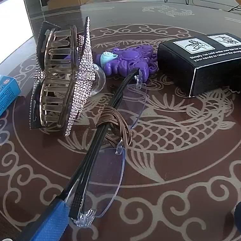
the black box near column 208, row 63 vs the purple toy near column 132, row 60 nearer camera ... The black box.
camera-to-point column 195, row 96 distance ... 190 mm.
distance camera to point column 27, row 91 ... 236 mm.
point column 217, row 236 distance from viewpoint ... 99 mm.
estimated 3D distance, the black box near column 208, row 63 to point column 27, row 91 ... 215 mm.
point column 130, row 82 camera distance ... 215 mm.
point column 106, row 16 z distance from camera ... 412 mm.
